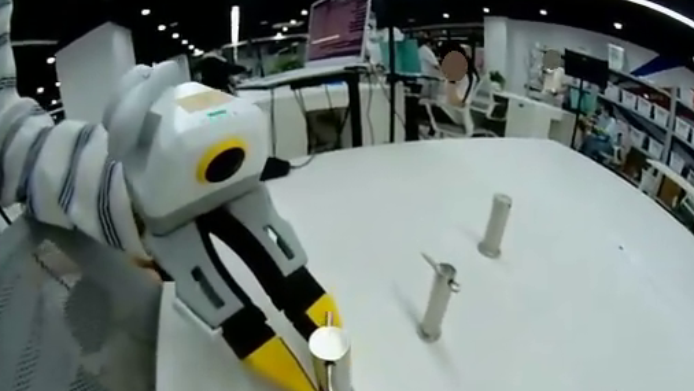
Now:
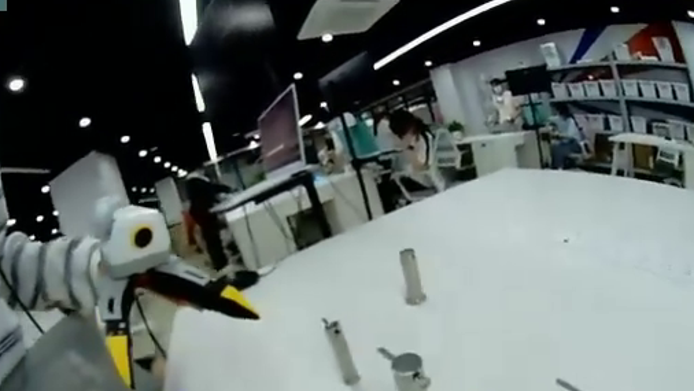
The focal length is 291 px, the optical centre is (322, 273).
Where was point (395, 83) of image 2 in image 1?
[445, 15]
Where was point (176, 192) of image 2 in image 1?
[187, 69]
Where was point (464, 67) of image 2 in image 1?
[521, 27]
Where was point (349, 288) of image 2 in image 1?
[407, 212]
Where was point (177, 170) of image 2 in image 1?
[193, 49]
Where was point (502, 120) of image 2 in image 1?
[545, 89]
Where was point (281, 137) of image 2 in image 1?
[338, 28]
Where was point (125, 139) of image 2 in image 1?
[145, 12]
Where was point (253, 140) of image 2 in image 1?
[280, 32]
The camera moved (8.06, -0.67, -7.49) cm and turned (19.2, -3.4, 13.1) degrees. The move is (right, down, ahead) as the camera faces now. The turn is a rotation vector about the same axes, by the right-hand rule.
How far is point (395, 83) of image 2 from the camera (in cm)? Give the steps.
In image 1: (445, 15)
Lens distortion: too large to triangulate
Depth ≈ 486.5 cm
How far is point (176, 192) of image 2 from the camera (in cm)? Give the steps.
In image 1: (187, 69)
Lens distortion: too large to triangulate
Depth ≈ 468.7 cm
